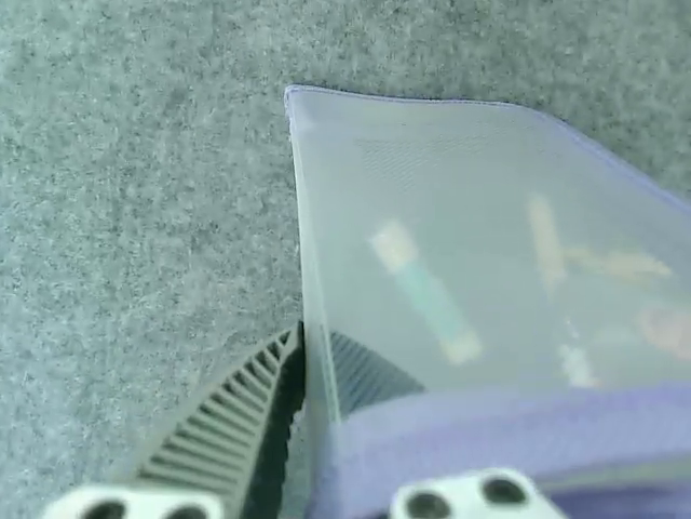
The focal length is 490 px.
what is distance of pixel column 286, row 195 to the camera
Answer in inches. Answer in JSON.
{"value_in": 9.7}
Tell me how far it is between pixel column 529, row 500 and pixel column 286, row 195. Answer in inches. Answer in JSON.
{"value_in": 7.8}
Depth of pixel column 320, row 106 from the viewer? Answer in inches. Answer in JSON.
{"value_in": 9.5}
